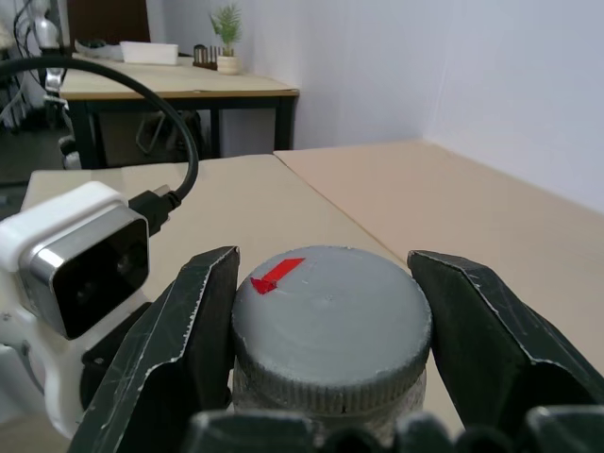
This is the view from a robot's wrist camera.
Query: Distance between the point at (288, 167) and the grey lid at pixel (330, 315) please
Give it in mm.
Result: 619
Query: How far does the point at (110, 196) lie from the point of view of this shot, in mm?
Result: 138
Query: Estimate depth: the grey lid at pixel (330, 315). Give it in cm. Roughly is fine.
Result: 8
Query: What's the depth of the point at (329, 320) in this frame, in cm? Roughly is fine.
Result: 8
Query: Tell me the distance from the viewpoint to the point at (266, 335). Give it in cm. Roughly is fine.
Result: 8
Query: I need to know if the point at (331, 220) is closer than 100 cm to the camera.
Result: yep
